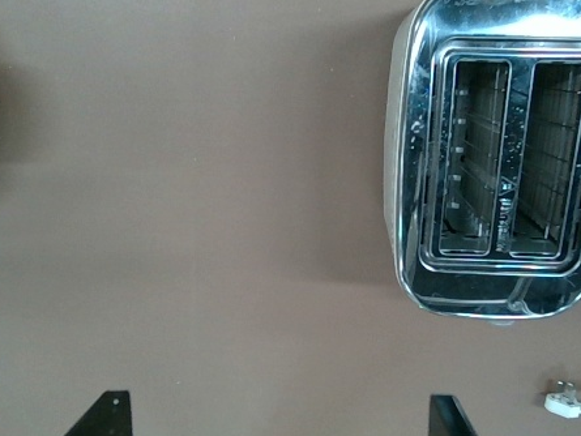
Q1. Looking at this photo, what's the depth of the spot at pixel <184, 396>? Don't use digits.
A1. Six hundred forty-six millimetres

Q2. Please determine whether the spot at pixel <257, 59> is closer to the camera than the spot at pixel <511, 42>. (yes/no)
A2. No

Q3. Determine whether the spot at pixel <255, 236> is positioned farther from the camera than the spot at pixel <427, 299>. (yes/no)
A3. Yes

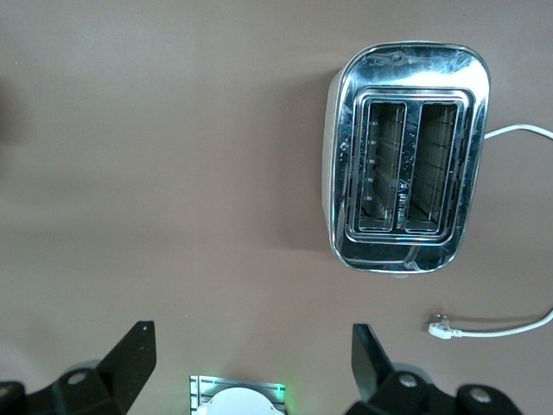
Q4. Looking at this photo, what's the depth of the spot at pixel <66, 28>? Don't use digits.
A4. Five hundred two millimetres

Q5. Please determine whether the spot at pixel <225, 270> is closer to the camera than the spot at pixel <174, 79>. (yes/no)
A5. No

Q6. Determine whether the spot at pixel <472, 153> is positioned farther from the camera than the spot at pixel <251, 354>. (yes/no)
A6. No

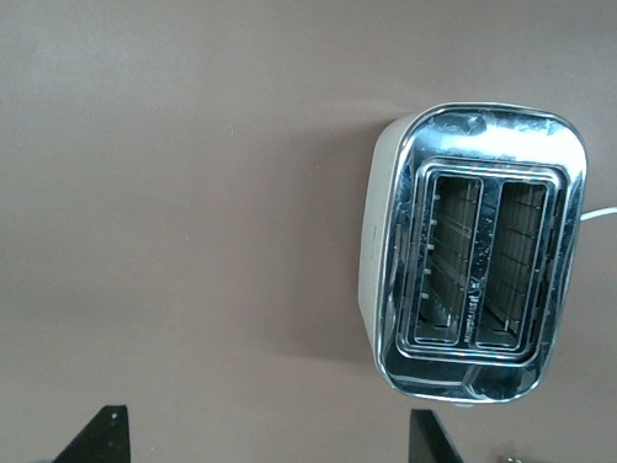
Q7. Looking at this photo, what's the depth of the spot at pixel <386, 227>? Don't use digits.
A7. Three hundred eighty-four millimetres

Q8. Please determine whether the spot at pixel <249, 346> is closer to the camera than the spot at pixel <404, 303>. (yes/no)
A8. No

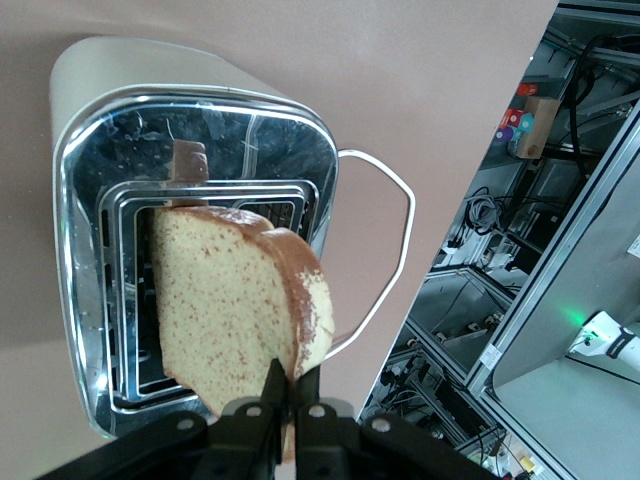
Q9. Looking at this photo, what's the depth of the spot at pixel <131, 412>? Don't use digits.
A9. Two hundred fifty-four millimetres

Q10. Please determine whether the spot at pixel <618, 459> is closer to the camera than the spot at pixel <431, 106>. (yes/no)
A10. No

